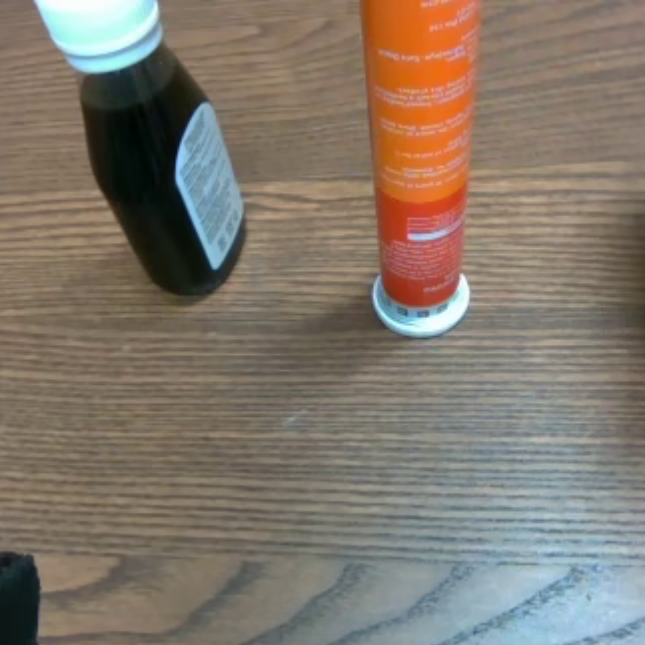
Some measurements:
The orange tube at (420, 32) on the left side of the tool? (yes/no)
No.
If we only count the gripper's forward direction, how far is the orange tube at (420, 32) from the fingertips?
8.4 centimeters.
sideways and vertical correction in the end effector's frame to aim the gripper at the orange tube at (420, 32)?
1.6 centimeters right, then 7.5 centimeters up.
